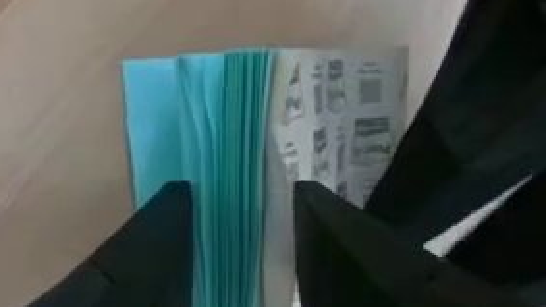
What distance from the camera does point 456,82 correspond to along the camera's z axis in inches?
5.48

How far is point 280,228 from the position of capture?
0.130m

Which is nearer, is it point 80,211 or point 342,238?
point 342,238

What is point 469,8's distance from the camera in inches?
5.81

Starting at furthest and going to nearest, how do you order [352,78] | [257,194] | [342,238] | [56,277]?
[352,78]
[257,194]
[56,277]
[342,238]

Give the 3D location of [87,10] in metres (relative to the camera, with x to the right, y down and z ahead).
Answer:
(-0.033, -0.025, 0.106)

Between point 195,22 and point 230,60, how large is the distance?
11 mm

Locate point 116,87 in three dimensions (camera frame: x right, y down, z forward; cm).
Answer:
(-2.9, -1.2, 11.2)

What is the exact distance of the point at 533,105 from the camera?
12.9 centimetres

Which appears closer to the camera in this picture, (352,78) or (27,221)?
(27,221)

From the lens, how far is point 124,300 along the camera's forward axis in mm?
64

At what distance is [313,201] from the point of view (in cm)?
9.8

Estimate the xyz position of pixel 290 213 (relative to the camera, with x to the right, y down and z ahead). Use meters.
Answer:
(0.003, 0.012, 0.131)

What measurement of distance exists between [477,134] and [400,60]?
39mm

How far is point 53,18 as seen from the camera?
4.00 inches

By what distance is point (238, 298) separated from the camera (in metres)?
0.126

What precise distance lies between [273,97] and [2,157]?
0.056 meters

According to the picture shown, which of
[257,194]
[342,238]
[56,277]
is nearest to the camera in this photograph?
[342,238]

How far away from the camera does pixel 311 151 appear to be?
0.139 meters

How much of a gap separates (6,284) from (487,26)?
0.110m

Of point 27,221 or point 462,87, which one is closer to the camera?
point 27,221

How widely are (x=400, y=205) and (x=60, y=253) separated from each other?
0.076 m

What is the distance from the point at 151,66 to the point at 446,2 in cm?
11.3
